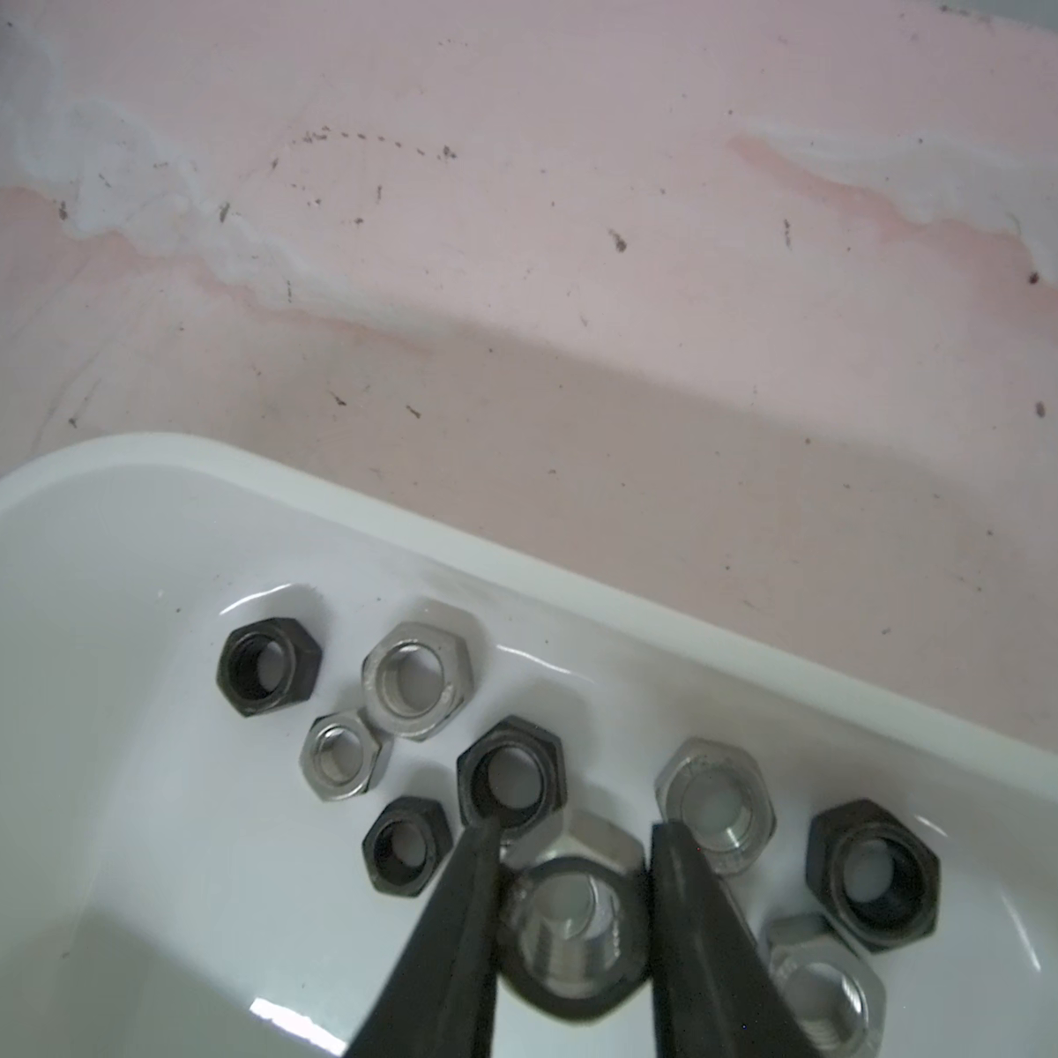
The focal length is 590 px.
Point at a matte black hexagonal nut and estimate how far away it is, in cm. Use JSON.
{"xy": [874, 872], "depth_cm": 12.8}
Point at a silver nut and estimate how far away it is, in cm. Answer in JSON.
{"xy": [710, 787], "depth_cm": 13.5}
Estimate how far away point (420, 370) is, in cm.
17.3
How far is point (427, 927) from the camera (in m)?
0.072
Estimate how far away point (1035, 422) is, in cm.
15.5
